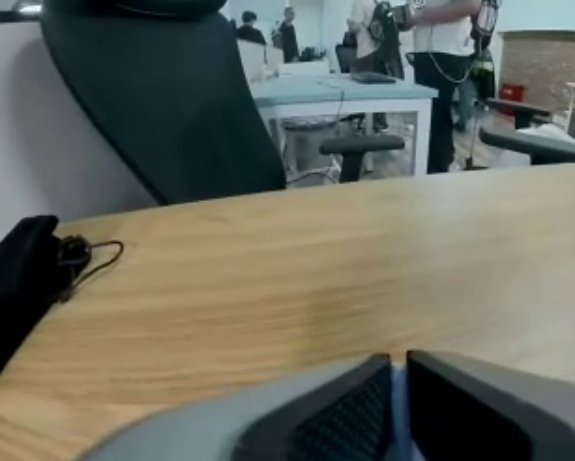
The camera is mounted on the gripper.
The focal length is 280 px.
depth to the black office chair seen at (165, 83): 43.3 cm.
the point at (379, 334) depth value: 12.5 cm.
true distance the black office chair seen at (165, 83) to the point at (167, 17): 14.1 cm.
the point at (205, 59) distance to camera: 53.8 cm.
